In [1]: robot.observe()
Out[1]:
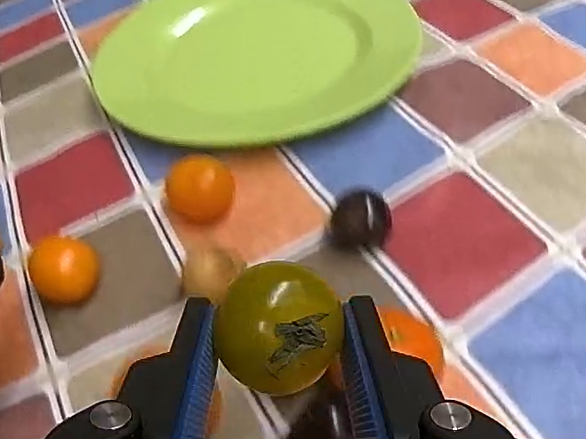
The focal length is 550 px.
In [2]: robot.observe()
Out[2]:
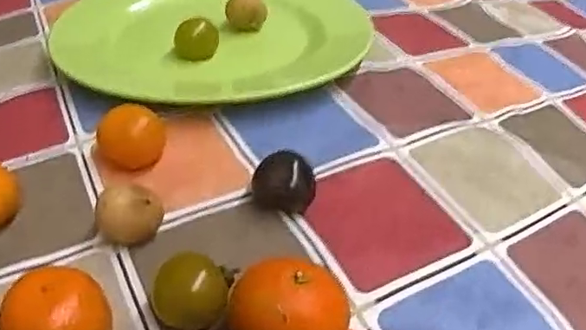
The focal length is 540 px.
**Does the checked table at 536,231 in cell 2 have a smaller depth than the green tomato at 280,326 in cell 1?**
no

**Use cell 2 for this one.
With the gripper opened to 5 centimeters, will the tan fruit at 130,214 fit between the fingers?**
yes

